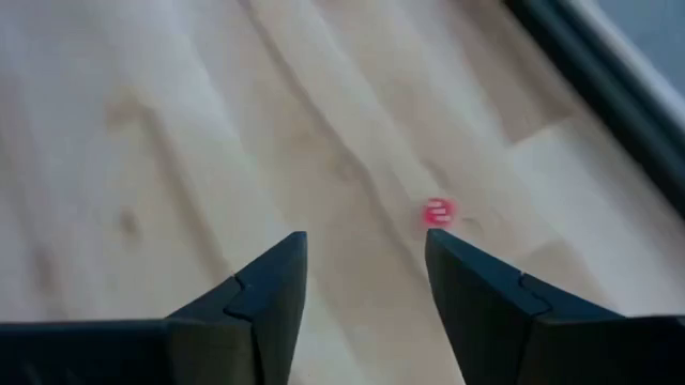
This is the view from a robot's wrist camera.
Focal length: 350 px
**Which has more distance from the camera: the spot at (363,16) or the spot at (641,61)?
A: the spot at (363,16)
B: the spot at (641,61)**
A

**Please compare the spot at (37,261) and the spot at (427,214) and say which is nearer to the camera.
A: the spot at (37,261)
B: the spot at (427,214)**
B

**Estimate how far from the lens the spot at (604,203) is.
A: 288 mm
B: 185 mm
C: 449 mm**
B

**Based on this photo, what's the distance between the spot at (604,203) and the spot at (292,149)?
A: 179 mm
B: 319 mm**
A

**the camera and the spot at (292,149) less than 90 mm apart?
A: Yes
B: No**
B

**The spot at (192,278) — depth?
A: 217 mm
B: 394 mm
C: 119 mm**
A

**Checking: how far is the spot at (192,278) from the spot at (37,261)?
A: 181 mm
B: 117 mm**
B

